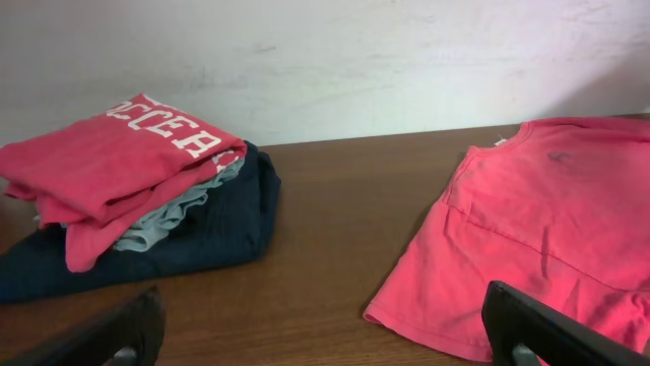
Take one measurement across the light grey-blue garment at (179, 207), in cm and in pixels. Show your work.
Actual span ≈ 17.8 cm
Endpoints: (121, 249), (242, 164)
Span in the image = √((242 − 121)² + (249 − 164)²) = 148 px
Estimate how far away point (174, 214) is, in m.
0.342
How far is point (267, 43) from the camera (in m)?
0.538
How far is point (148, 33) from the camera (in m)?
0.516
